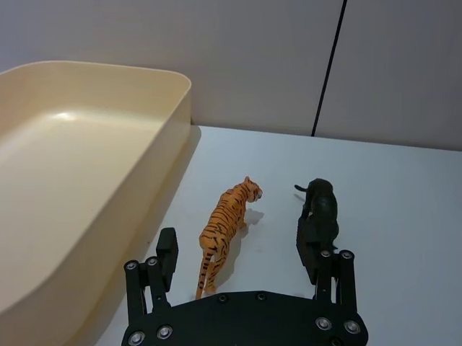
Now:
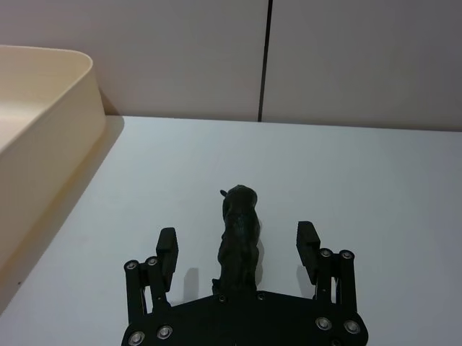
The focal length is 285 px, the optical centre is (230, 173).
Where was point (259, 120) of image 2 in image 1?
[312, 134]
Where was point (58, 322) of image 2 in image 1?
[183, 271]
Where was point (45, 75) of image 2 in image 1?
[143, 90]
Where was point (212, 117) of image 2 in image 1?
[273, 131]
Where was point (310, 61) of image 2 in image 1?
[362, 89]
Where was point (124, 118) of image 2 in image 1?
[200, 127]
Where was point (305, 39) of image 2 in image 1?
[360, 71]
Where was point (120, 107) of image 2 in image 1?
[196, 117]
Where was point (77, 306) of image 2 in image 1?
[195, 262]
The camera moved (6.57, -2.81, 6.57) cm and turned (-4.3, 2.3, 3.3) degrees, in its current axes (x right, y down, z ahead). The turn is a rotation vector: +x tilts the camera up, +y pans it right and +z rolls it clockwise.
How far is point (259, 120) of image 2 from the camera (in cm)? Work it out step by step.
In image 1: (312, 134)
Lens distortion: small
Corrected for the turn = (312, 134) rotated by (4.3, -2.3, -3.3) degrees = (298, 108)
Shift in x = 298 - 259 = 39 px
Pixels from centre = 298 - 230 = 68 px
Depth = (focal length * move right - pixels from centre * move ahead) / shift = (285 * 6.57 - 68 * 6.57) / 39 = (1872.45 - 446.76) / 39 = 1425.69 / 39 = 36.6 cm
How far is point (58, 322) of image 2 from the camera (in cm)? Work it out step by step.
In image 1: (183, 271)
Lens distortion: small
Corrected for the turn = (183, 271) rotated by (4.3, -2.3, -3.3) degrees = (177, 251)
Shift in x = 177 - 58 = 119 px
Pixels from centre = 177 - 230 = -53 px
Depth = (focal length * move right - pixels from centre * move ahead) / shift = (285 * 6.57 - (-53) * 6.57) / 119 = (1872.45 - (-348.21)) / 119 = 2220.66 / 119 = 18.7 cm
